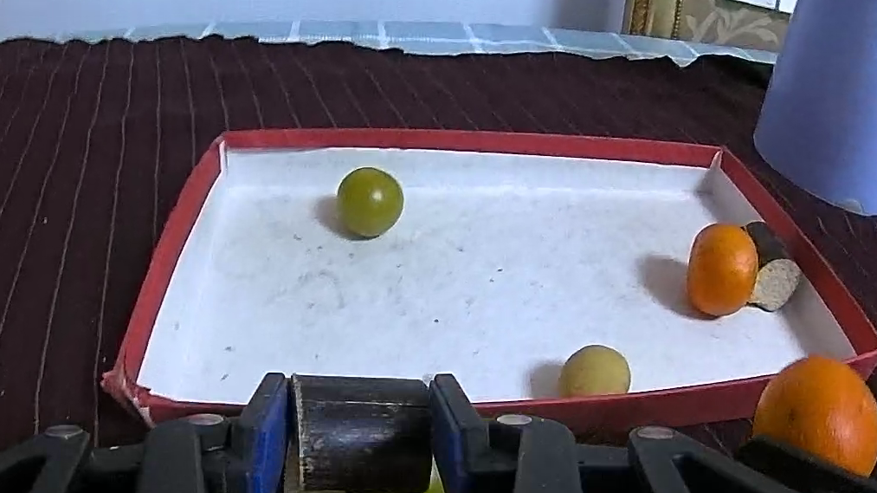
Prompt: What distance is the green fruit at 367,194 from the camera at? A rough figure will do. Write numbers in words.
Response: thirty-two centimetres

Prompt: The green fruit at 367,194 width? A rough figure will do. Write numbers in words.
Response: three centimetres

